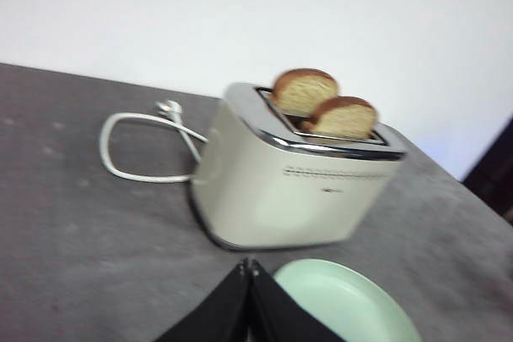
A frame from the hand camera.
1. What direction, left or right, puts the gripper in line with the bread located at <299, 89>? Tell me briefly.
The bread located at <299, 89>? right.
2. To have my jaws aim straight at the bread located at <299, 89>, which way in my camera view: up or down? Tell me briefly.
That's a move up.
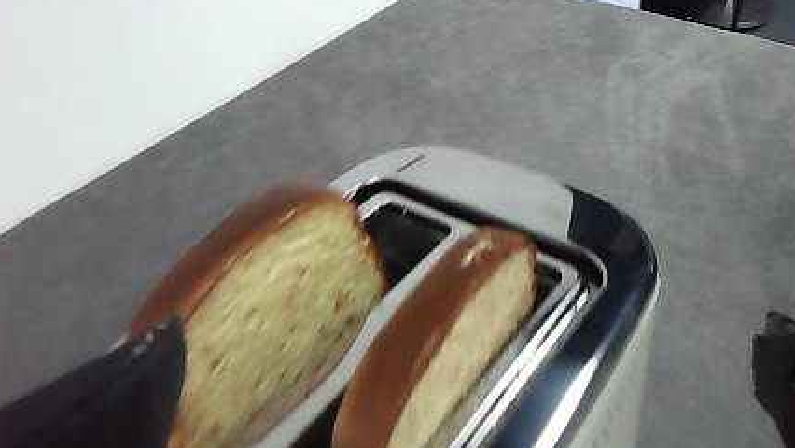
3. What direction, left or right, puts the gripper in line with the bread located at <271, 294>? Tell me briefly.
The bread located at <271, 294>? left.
